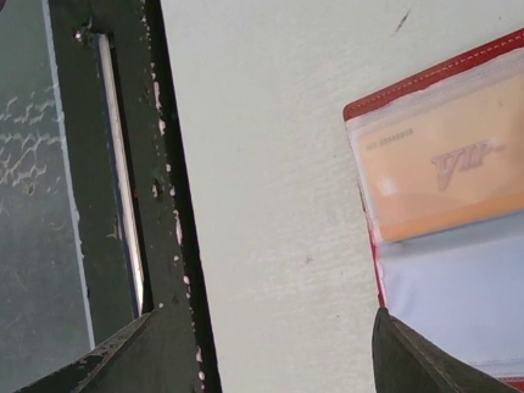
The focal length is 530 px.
Prompt: Does the gold card at column 463, row 162 appear somewhere other than right of the photo's centre?
Response: no

Prompt: From the wrist camera's view, on which side of the gripper, left or right, could another object sit while sharing the gold card at column 463, row 162's side?
Response: right

